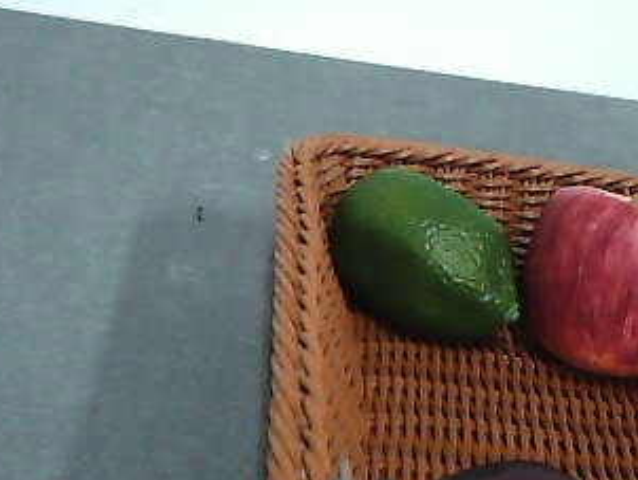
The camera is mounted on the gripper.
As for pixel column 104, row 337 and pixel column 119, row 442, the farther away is pixel column 104, row 337.
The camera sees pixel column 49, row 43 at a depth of 0.659 m.
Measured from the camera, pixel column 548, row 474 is 0.229 m away.
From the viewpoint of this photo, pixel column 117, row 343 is 0.368 m away.
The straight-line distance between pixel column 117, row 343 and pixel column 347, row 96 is 0.337 m.
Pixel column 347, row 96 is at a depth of 0.660 m.
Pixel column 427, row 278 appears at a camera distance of 0.354 m.
